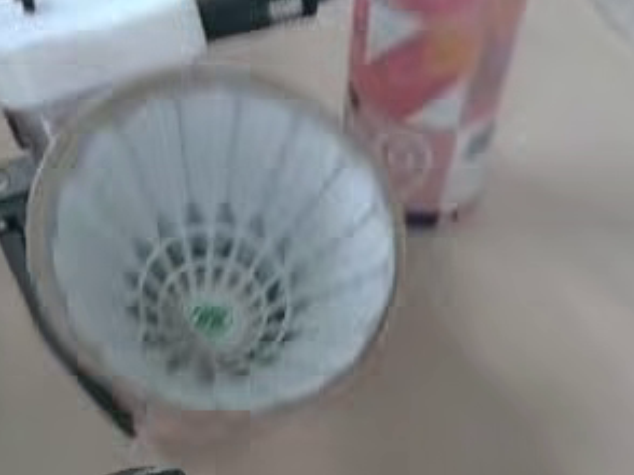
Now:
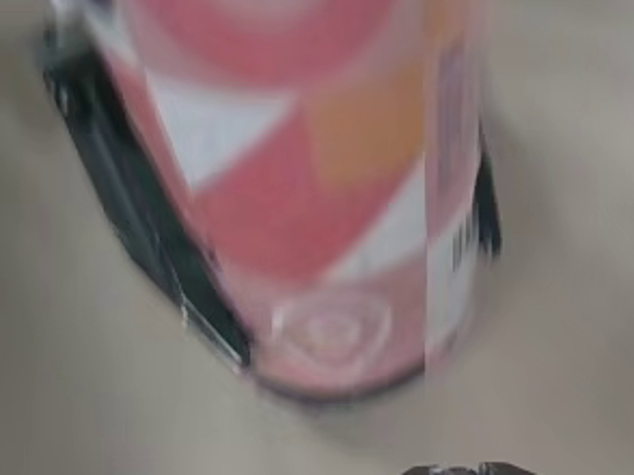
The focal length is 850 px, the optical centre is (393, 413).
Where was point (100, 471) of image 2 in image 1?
out of view
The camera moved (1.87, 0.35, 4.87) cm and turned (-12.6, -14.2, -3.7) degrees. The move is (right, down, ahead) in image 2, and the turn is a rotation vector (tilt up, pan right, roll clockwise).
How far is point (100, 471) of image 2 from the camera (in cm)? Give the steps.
Match in image 1: out of view, so can't triangulate
Depth ≈ 20.5 cm
